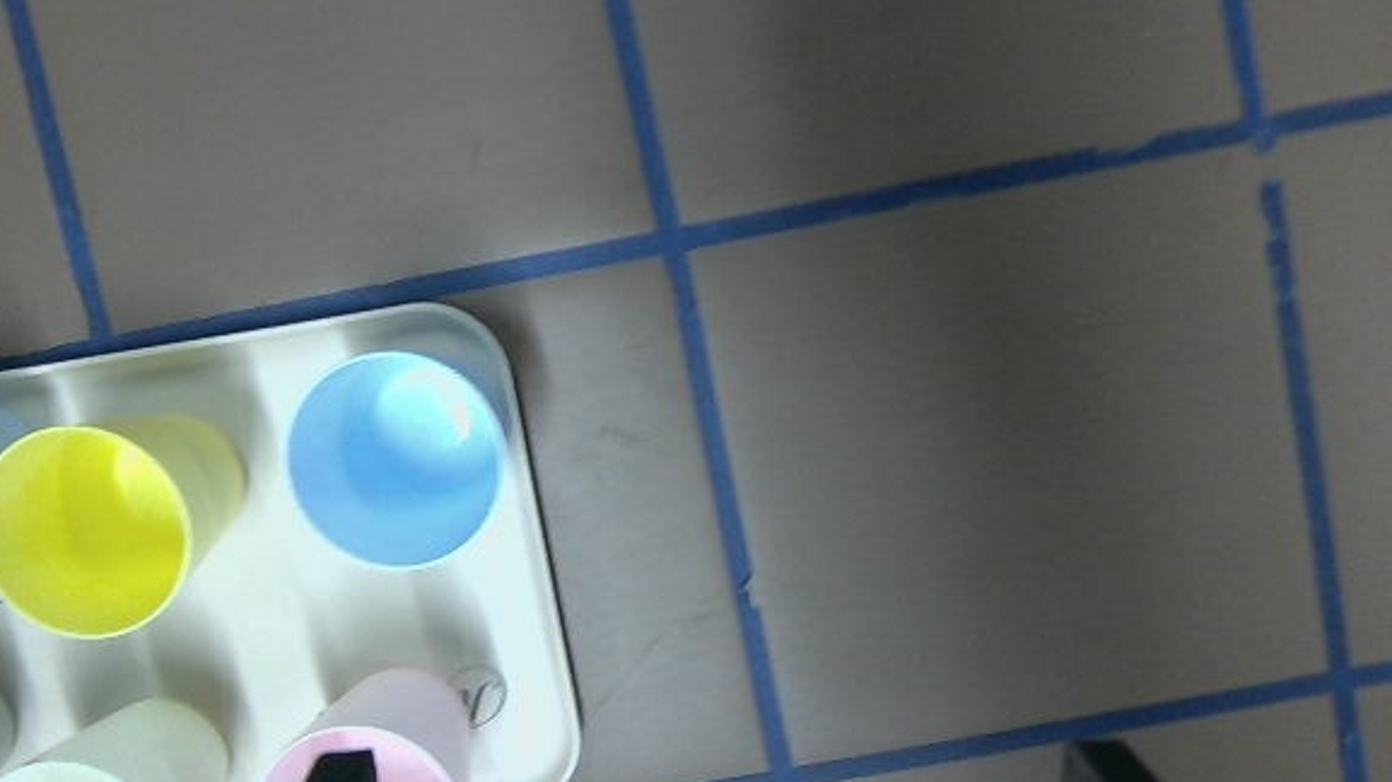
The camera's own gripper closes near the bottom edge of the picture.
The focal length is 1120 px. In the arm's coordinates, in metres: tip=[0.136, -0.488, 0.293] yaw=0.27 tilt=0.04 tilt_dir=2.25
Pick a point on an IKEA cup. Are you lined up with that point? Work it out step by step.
IKEA cup: at (97, 515)
Where the gripper would land: (673, 447)
Error right in the image ≈ -0.215 m
Error up in the image ≈ -0.012 m
Image right, in the arm's axes = (cos(yaw), sin(yaw)) = (cos(0.27), sin(0.27)) = (0.964, 0.267)
Image up, in the arm's axes = (-sin(yaw), cos(yaw)) = (-0.267, 0.964)
Move = error right · image right + error up · image up = -0.215 · (0.964, 0.267) + (-0.012) · (-0.267, 0.964) = (-0.204, -0.069) m
New position = tip + move = (0.136, -0.488) + (-0.204, -0.069) = (-0.068, -0.557) m
Distance to move = √((-0.204)² + (-0.069)²) = 0.215 m
Lined up (within 0.02 m)? 0.215 ≥ 0.02, so no
